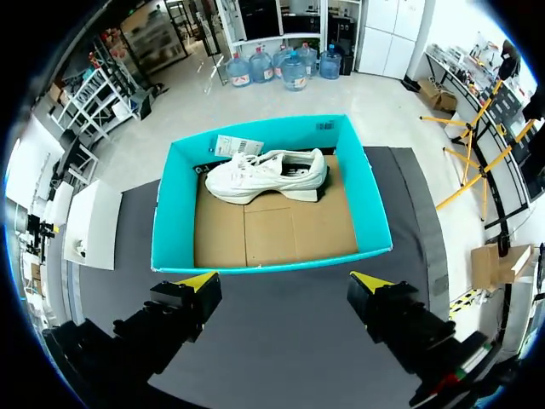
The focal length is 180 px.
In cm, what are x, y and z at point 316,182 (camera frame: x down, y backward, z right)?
(-5.6, -36.4, 6.4)

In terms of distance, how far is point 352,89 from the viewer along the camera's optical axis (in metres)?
1.72

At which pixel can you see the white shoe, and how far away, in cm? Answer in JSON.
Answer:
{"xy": [267, 175], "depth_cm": 34.0}

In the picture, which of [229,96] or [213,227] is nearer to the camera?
[213,227]

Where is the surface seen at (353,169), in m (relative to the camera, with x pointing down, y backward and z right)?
(-0.083, -0.348, 0.143)

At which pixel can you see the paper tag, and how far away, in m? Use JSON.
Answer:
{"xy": [225, 146], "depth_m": 0.388}

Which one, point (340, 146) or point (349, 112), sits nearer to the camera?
point (340, 146)

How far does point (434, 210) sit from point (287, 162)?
0.45 meters

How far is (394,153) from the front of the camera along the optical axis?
0.47m

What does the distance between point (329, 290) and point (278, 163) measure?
11.46 inches

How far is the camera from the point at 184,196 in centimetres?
38.5

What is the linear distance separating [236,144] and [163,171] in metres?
0.18

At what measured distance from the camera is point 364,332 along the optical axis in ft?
1.02

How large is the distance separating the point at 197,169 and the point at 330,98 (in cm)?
181.3

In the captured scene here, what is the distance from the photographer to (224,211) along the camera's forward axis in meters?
0.43

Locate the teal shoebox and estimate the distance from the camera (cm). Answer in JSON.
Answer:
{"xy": [170, 230], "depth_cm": 31.5}

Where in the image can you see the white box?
(94, 227)

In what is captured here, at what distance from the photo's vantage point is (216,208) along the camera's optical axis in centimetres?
43.3

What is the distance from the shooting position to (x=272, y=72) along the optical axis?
69.48 inches

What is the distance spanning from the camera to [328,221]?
40.3cm

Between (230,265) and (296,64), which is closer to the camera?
(230,265)
